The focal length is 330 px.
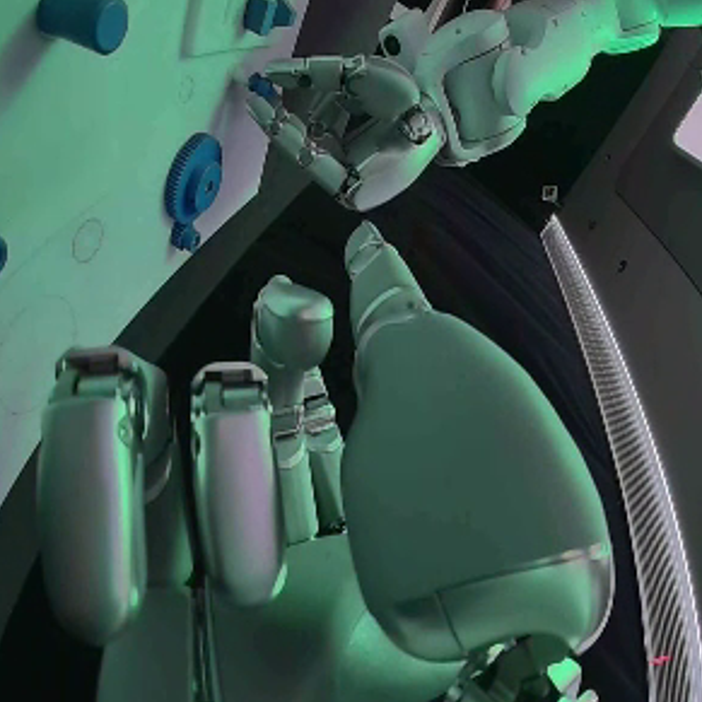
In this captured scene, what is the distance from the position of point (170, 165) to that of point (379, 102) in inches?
6.68

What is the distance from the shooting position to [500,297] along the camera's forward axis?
5.262 ft

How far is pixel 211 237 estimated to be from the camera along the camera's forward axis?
1.137 ft

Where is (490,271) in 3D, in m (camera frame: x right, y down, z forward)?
(0.791, -0.362, 1.718)

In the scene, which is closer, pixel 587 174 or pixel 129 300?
pixel 129 300

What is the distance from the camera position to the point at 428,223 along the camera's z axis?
1616 millimetres

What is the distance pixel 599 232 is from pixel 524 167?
0.900m

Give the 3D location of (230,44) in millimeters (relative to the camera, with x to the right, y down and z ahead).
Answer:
(-90, -176, 186)

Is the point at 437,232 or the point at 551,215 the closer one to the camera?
the point at 437,232

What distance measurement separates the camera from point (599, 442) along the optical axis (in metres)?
1.438

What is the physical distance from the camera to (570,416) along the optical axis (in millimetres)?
1386

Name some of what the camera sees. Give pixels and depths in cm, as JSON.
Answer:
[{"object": "gear", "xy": [194, 177], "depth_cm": 22.9}]

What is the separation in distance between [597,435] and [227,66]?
1.998 metres

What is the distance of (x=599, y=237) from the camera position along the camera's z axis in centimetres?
219.0

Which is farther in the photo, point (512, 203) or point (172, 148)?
point (512, 203)

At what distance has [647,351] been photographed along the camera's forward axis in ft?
4.948

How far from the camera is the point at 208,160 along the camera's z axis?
0.238 meters

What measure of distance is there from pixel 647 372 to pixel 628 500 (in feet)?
2.185
